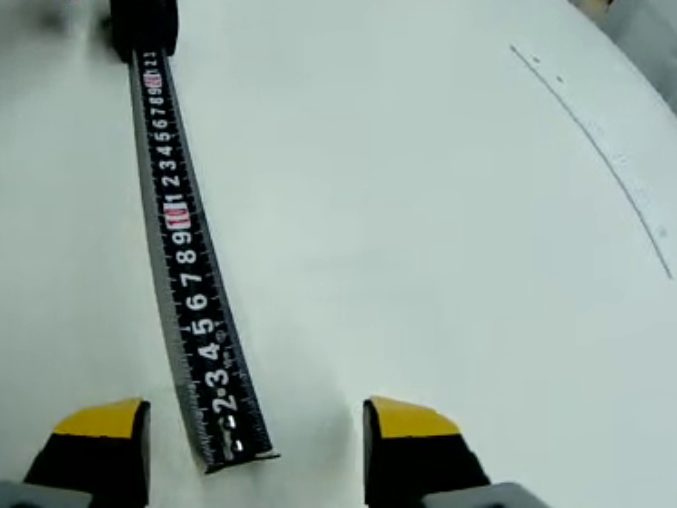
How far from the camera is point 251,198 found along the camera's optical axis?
180 mm

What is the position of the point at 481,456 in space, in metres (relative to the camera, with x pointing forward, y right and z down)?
(0.153, 0.071, 0.093)

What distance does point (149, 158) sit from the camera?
0.537 ft

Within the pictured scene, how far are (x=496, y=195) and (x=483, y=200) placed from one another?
0.01 m

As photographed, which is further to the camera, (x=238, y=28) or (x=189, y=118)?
(x=238, y=28)

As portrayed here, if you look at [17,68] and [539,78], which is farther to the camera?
[539,78]

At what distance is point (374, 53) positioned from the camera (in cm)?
27.1

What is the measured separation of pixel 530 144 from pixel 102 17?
36.3 centimetres

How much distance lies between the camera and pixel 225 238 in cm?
16.7

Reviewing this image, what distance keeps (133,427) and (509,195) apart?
23.9 cm

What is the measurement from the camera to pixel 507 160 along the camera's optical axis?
0.824 ft

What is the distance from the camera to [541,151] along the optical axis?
27.3cm

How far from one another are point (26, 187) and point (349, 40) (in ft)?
0.83

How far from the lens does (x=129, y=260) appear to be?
0.488 ft

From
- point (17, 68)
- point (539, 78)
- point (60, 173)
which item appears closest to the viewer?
point (60, 173)

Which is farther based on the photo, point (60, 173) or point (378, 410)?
point (60, 173)

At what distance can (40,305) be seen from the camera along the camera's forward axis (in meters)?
0.13

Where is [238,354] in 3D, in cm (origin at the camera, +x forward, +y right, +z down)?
(13.1, -3.5, 3.7)

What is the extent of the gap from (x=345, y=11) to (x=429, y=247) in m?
0.24

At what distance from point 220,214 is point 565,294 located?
208mm

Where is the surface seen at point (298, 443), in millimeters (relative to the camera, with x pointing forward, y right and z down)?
(136, -12, 74)

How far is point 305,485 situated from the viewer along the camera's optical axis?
129 millimetres

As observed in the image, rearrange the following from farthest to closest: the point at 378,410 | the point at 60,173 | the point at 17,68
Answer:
the point at 17,68, the point at 60,173, the point at 378,410
